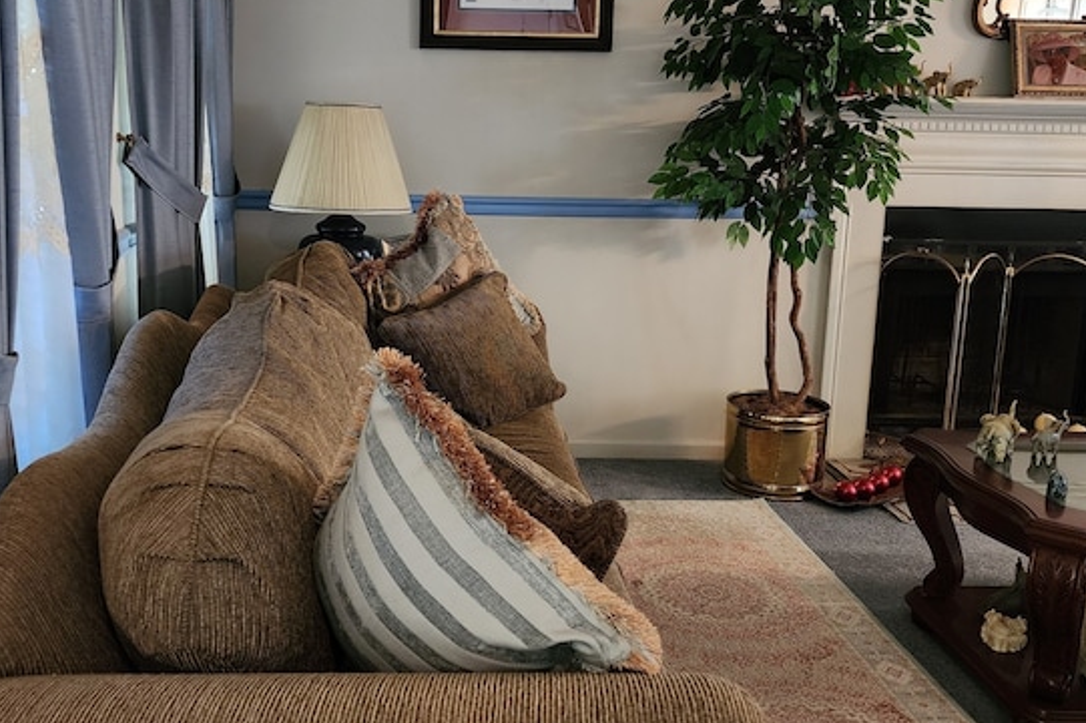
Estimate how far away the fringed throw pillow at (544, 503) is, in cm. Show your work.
Edge pixels: (471, 426), (615, 560)
True size: about 23.3 cm
Size in pixels = sqrt((615 - 471)^2 + (560 - 426)^2) = 197 px
Focal length: about 1150 px
Depth = focal length * true size / size in pixels = 1150 * 23.3 / 197 = 136.0 cm
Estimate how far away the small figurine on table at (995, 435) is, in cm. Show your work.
Edge pixels: (1014, 401), (986, 463)
True size: about 16.0 cm
Size in pixels = sqrt((1014 - 986)^2 + (463 - 401)^2) = 68 px
Depth = focal length * true size / size in pixels = 1150 * 16.0 / 68 = 270.6 cm
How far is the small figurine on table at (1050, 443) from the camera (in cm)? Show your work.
Edge pixels: (1053, 415), (1038, 467)
True size: about 13.0 cm
Size in pixels = sqrt((1053 - 1038)^2 + (467 - 415)^2) = 54 px
Depth = focal length * true size / size in pixels = 1150 * 13.0 / 54 = 276.9 cm
